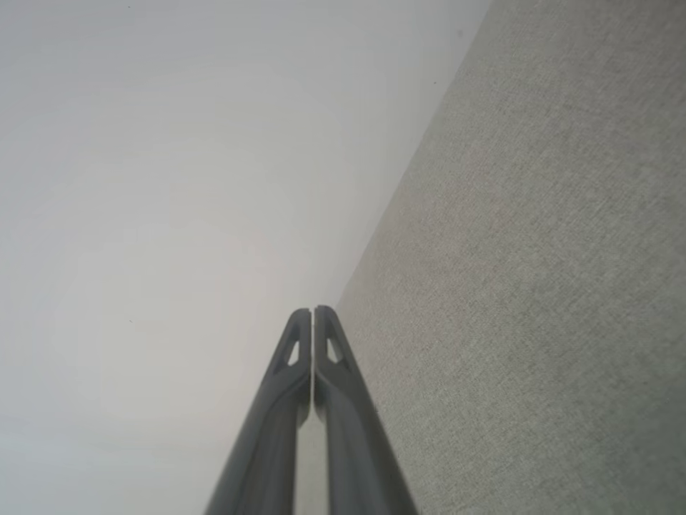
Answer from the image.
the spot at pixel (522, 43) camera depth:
26 cm
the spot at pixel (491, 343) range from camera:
20 cm
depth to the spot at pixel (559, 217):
19 cm
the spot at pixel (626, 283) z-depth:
15 cm
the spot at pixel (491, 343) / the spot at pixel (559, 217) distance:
7 cm
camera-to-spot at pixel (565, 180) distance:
19 cm
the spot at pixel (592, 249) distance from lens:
17 cm
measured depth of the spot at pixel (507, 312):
20 cm
